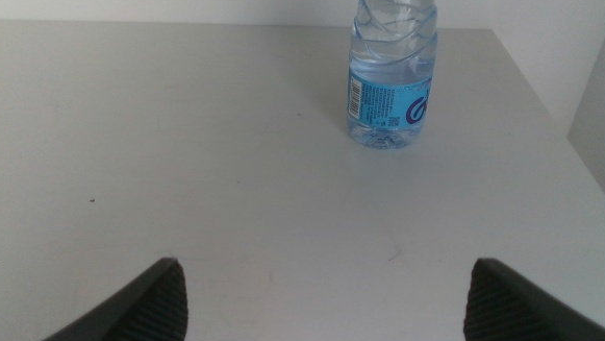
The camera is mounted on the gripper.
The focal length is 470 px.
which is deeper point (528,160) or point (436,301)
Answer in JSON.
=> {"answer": "point (528,160)"}
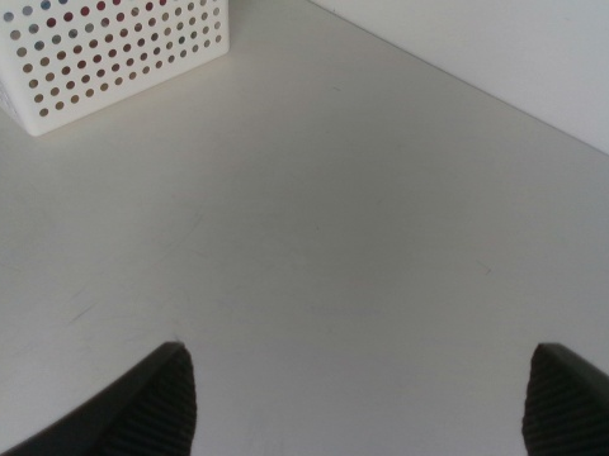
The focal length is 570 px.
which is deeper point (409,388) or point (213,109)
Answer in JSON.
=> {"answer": "point (213,109)"}
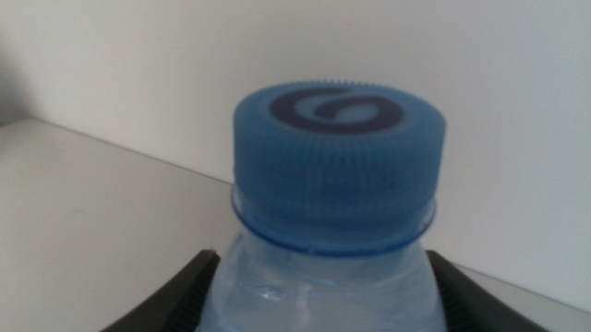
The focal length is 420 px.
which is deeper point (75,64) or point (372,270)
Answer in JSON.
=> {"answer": "point (75,64)"}
